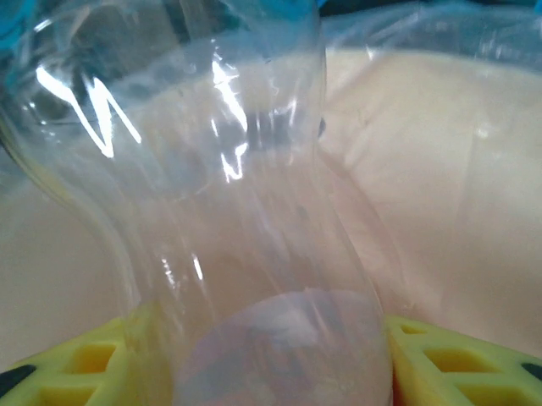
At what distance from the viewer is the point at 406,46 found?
13.0 cm

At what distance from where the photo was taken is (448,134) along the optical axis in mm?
147

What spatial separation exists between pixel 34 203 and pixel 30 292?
0.037 meters

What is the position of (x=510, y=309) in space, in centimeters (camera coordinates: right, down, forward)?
(12.6, 5.5, 17.4)

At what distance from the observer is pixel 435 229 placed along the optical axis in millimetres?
190

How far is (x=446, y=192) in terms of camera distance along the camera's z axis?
16.8 centimetres

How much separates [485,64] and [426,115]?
0.101ft

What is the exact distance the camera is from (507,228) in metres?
0.153

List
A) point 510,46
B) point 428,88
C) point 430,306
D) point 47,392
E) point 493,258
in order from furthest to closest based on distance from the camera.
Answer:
point 430,306 → point 493,258 → point 428,88 → point 510,46 → point 47,392

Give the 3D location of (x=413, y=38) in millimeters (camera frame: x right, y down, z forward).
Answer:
(55, -65, 127)

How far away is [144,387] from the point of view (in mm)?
61

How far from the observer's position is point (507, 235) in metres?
0.154

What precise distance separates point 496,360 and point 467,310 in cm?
17.0

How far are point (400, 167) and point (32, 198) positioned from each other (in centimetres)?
17.5

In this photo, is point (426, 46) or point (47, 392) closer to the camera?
point (47, 392)

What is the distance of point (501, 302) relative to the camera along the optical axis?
0.178 m

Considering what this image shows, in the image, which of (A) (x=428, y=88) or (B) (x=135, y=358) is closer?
(B) (x=135, y=358)
